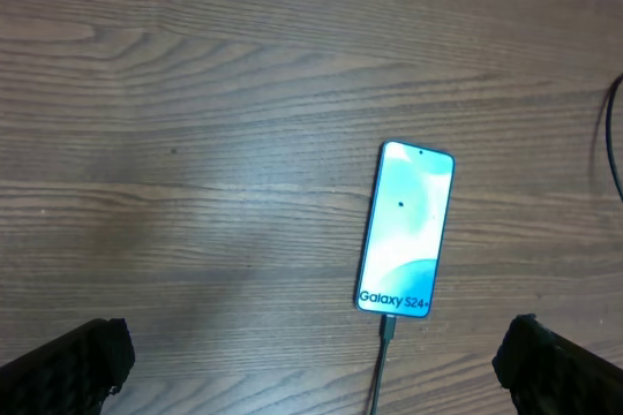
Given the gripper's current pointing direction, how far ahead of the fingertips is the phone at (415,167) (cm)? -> 25.7 centimetres.
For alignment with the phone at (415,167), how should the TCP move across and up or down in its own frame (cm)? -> 10.7 centimetres to the right / 4.6 centimetres down.
